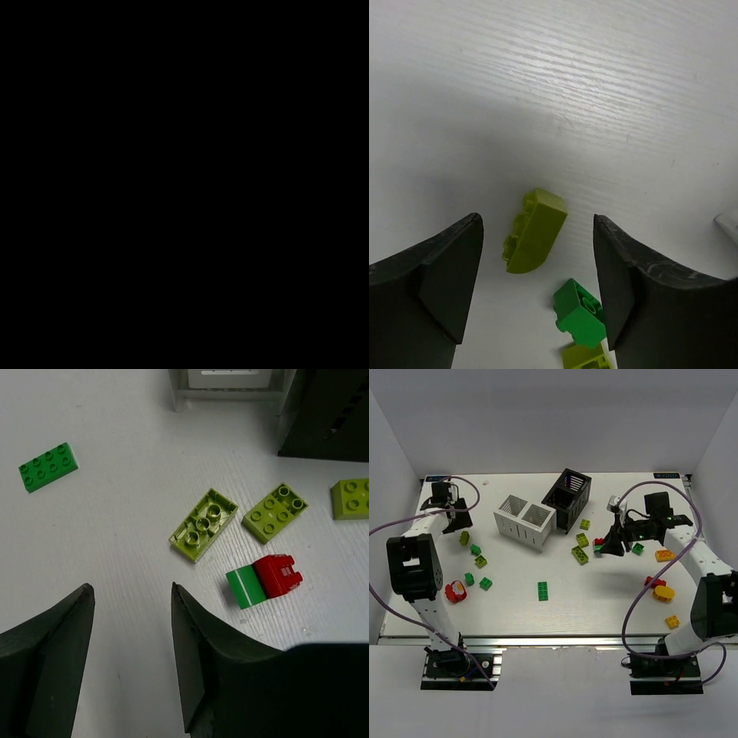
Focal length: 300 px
How far to the side of the end effector does the small red brick at (279, 575) lie? Tell me briefly.
Answer:
Maybe 10.8 centimetres to the right.
I'm aiming for the lime flat bricks at (204, 522): left or right from here? Tell me briefly.
Answer:
Right for the lime flat bricks at (204, 522).
how far ahead along the gripper direction is the small red brick at (279, 575)
Answer in a sentence.
Answer:
I'd say 5.3 centimetres.
